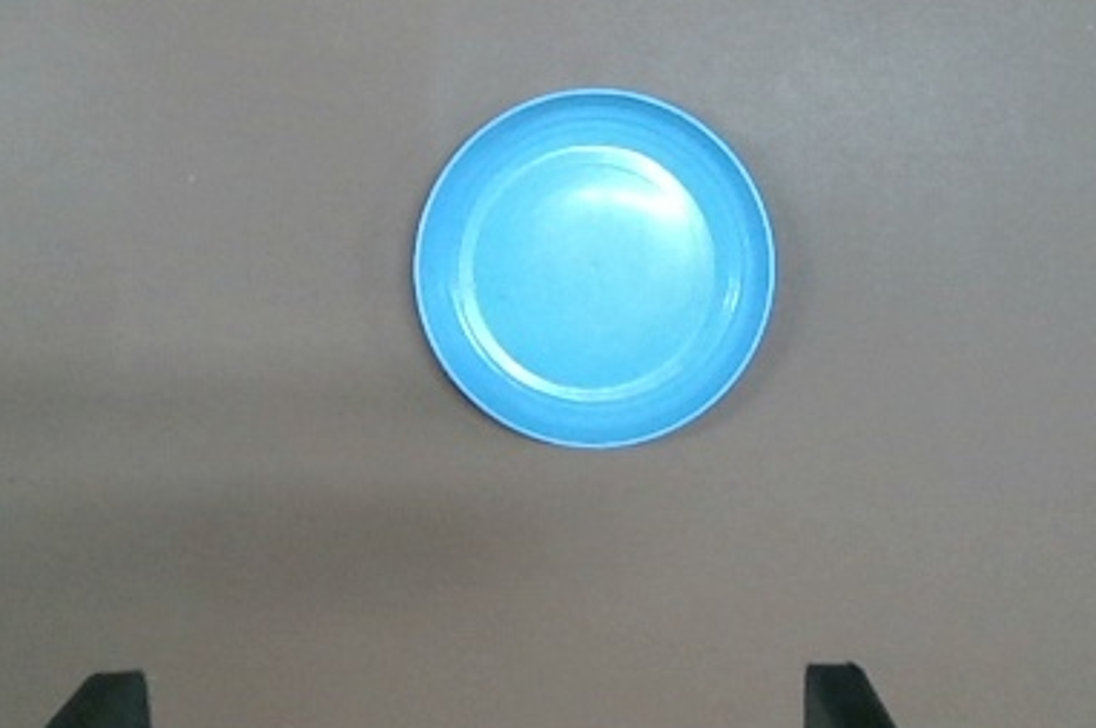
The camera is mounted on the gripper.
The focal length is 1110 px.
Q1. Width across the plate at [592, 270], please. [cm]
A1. 19.8

